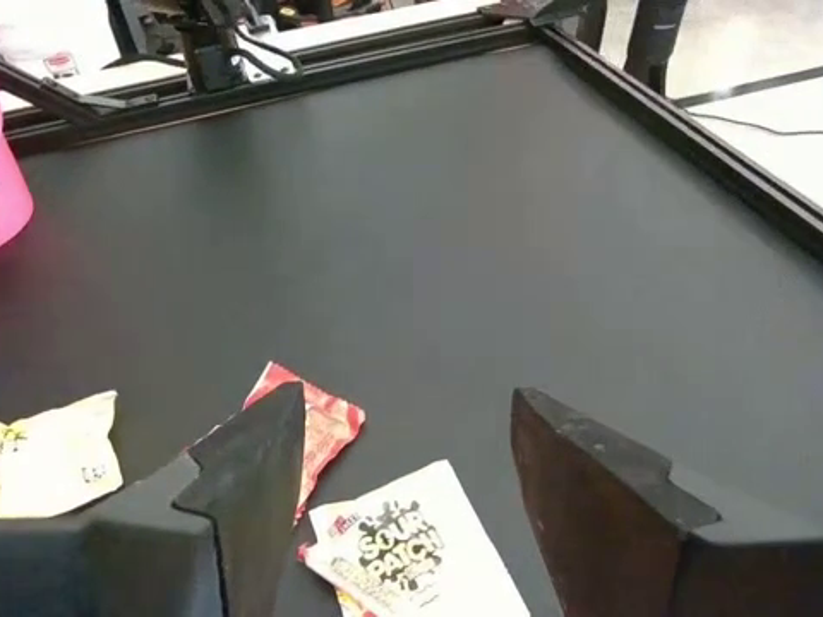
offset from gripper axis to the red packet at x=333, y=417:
Left: 0.029 m / down: 0.110 m.
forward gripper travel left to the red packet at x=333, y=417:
0.175 m.
